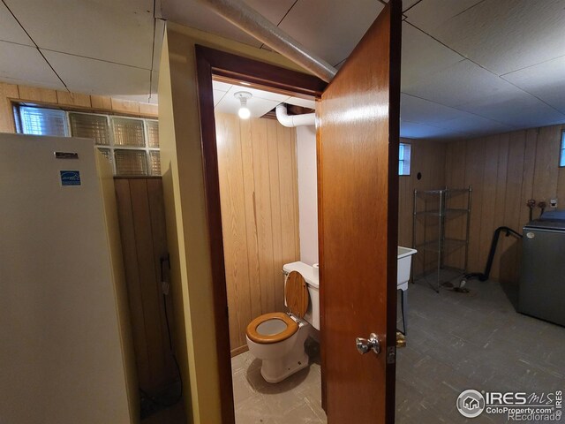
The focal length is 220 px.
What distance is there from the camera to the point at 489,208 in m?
3.45

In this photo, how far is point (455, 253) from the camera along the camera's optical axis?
3.90 metres

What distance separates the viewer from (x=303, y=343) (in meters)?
1.94

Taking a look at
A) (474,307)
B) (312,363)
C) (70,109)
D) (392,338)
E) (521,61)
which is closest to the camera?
(392,338)

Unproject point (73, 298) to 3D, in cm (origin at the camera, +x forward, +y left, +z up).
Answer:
(89, 84, -35)

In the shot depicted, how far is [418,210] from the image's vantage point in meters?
3.58

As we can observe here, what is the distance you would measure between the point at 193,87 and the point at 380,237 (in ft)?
3.11

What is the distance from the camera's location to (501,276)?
3.40 meters

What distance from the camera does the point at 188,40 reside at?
909 millimetres

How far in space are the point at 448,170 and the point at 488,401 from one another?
3409mm

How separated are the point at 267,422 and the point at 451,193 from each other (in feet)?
14.0

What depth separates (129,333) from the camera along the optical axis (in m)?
1.39

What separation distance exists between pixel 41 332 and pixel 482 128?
439 cm

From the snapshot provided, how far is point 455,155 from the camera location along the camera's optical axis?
3.76 metres

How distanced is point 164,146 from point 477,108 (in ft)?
8.79

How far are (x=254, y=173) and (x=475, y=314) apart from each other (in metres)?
3.02

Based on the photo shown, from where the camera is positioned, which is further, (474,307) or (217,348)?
(474,307)

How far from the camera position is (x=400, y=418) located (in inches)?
57.7

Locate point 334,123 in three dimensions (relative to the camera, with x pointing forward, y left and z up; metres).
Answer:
(1.04, -0.24, 0.42)

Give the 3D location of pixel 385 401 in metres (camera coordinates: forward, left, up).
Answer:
(0.79, -0.37, -0.67)

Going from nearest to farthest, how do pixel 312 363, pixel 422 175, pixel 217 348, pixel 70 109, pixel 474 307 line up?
pixel 217 348 < pixel 70 109 < pixel 312 363 < pixel 474 307 < pixel 422 175

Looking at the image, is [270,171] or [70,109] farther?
[270,171]
